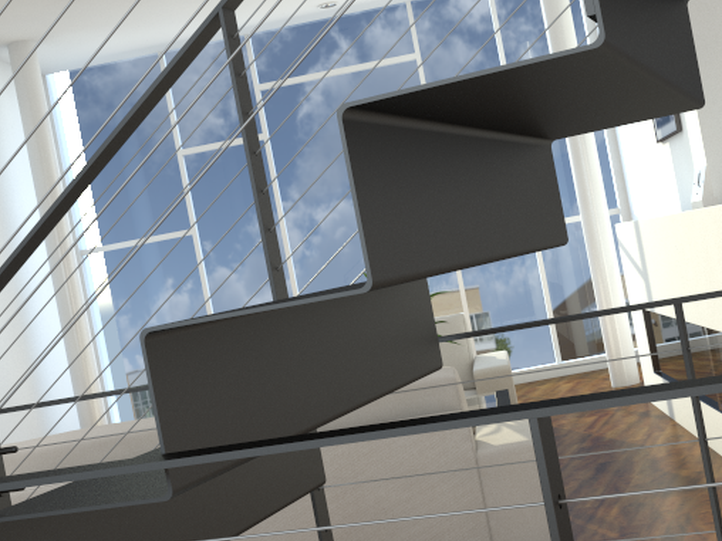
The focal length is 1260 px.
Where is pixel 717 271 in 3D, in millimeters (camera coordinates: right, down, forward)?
(1074, 4, 3796)

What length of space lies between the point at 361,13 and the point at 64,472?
22.1 feet

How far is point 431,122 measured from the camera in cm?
138

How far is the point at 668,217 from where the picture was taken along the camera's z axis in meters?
4.46

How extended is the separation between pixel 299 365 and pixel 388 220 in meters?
0.39

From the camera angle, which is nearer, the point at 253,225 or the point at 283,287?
the point at 283,287

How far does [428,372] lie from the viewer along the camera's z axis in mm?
2010

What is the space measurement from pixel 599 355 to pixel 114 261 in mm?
3040

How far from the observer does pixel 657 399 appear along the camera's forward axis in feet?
3.26

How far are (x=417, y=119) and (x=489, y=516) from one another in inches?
80.2

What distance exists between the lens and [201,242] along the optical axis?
781cm

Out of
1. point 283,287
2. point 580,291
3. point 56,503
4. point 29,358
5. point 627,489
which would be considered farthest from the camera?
point 580,291

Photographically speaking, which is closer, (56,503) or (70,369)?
(56,503)

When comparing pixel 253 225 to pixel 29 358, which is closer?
pixel 29 358

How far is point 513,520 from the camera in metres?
3.19

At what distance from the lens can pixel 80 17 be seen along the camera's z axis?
6.53 m

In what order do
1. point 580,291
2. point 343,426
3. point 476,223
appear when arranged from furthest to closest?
point 580,291
point 343,426
point 476,223

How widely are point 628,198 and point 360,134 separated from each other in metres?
6.52

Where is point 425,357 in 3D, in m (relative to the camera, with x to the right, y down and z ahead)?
(0.10, 0.14, 2.01)

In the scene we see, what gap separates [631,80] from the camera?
1.35 metres

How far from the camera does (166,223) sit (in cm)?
782

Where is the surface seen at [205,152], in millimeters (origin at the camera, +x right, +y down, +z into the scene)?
(-961, -729, 7798)

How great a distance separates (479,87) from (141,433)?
7.69 ft
